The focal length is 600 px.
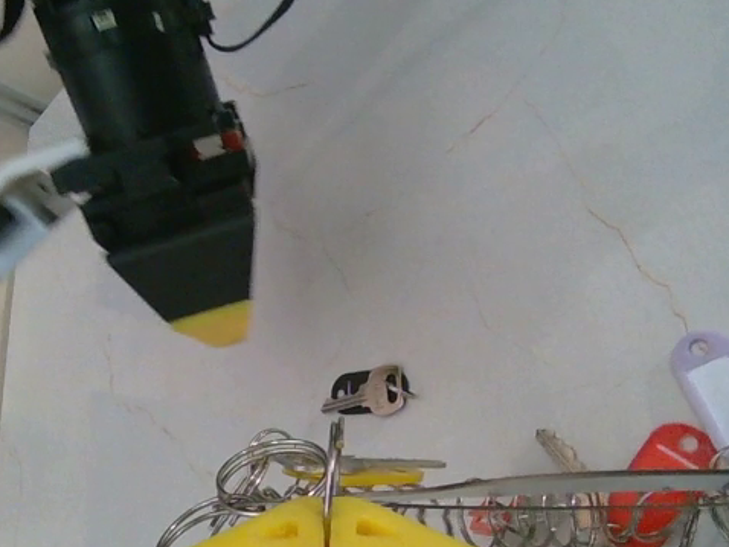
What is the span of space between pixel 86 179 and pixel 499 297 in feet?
0.58

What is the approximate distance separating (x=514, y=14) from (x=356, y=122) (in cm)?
10.6

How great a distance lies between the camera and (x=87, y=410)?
0.48 m

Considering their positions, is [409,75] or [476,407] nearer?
[476,407]

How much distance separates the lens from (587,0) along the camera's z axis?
11.47 inches

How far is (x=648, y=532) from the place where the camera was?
20.7cm

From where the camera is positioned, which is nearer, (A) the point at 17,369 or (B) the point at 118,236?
(B) the point at 118,236

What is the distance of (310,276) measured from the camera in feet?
1.18

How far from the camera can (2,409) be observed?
607 millimetres

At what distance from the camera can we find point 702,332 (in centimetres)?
21.9

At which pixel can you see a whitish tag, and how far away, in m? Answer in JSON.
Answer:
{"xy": [725, 392], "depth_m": 0.210}

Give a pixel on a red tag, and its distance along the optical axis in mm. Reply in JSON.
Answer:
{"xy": [656, 467], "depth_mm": 210}

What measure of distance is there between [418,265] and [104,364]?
1.040 feet

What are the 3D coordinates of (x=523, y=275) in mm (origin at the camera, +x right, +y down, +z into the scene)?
(70, 1, 271)

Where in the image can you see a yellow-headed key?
(360, 477)

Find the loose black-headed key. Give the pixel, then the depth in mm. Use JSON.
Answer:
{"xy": [369, 392], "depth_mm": 302}

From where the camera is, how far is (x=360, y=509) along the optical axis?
83 millimetres

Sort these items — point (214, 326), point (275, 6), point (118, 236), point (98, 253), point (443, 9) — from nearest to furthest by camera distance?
point (118, 236), point (214, 326), point (443, 9), point (275, 6), point (98, 253)

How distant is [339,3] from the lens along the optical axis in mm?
415

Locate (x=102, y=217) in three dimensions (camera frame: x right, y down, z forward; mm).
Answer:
(-98, -21, 219)

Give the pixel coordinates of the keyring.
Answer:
(574, 521)
